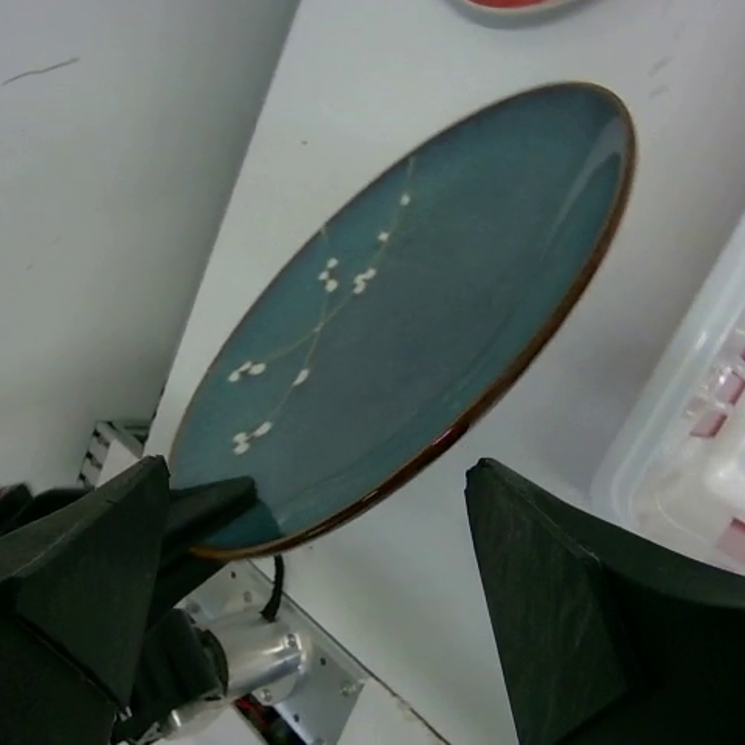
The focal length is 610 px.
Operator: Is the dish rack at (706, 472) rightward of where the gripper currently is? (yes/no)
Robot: Yes.
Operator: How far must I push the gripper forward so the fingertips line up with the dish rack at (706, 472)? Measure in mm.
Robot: 100 mm.
